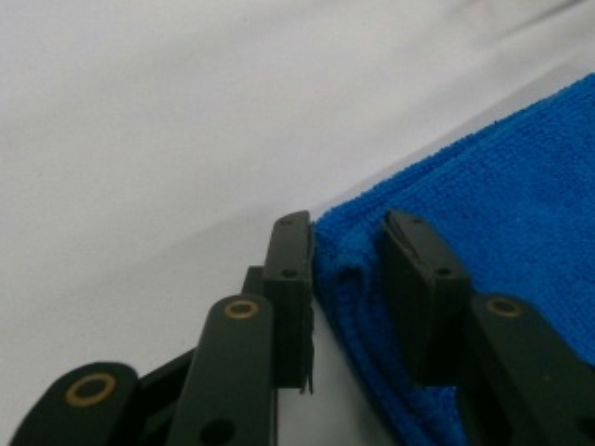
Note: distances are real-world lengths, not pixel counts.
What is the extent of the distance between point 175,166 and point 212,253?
31mm

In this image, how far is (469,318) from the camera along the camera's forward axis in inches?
2.65

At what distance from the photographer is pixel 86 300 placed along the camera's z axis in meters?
0.106

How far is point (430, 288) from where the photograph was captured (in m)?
0.071

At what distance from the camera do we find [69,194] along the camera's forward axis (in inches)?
4.60

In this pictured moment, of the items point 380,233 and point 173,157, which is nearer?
point 380,233

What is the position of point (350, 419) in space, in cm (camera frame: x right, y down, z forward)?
(1.2, 4.6, 9.3)

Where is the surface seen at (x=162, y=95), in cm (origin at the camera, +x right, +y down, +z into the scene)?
(-4.4, -4.2, 13.3)

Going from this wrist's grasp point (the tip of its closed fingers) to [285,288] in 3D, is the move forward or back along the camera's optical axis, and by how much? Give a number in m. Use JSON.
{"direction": "back", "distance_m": 0.041}

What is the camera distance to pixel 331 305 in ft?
0.298

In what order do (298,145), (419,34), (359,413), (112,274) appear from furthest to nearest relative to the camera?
(419,34) → (298,145) → (112,274) → (359,413)

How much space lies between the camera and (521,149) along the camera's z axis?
0.374 feet

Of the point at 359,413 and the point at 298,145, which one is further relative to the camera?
the point at 298,145

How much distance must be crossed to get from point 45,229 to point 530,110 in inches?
5.81

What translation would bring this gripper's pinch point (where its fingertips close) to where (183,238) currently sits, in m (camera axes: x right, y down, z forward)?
(-0.044, -0.003, 0.002)

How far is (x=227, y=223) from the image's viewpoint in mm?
118

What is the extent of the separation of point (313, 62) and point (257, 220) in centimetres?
6.5

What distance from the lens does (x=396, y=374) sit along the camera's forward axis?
84 mm

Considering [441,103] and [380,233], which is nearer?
[380,233]

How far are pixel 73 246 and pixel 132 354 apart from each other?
1.36 inches

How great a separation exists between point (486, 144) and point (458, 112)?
36 mm

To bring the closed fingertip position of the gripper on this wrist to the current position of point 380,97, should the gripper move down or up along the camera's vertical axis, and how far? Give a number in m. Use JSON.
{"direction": "up", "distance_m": 0.052}

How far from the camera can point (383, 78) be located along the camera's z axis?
145mm

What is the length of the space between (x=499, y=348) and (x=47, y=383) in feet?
0.330

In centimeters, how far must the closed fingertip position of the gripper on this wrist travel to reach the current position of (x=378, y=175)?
3.1

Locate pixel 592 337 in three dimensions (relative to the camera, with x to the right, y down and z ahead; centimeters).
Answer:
(7.1, 2.8, 9.5)

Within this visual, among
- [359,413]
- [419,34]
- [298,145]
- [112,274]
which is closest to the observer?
[359,413]
